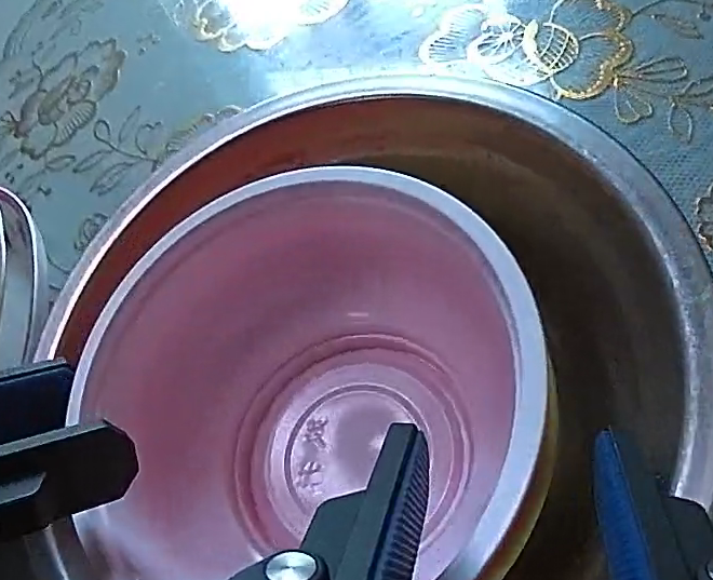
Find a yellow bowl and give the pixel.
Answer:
(552, 409)

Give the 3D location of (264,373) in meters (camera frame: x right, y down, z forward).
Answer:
(-0.027, 0.023, 0.187)

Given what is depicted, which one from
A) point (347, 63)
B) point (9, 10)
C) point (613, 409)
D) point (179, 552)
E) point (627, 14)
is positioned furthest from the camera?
point (9, 10)

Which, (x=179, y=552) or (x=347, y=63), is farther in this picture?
(x=347, y=63)

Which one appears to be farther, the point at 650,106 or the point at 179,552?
the point at 650,106

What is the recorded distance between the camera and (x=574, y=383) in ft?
0.485

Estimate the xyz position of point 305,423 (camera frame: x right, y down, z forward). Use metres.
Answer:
(-0.015, 0.037, 0.183)

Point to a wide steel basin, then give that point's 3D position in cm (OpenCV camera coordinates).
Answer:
(633,247), at (6.0, -0.9, 13.6)

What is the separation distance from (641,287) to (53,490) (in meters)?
0.134

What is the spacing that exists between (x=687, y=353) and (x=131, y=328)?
0.136 m

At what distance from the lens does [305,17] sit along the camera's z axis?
315mm

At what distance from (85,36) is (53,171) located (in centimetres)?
12.8

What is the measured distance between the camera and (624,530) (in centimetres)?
8.6

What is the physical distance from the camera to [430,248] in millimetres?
156

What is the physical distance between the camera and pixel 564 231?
0.505ft

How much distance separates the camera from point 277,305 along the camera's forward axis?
0.184 m

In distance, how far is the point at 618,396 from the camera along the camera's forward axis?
5.36 inches

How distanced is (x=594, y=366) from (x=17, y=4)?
573 millimetres

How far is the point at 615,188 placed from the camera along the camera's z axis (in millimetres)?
141

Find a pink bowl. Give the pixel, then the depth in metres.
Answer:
(309, 334), 0.186 metres
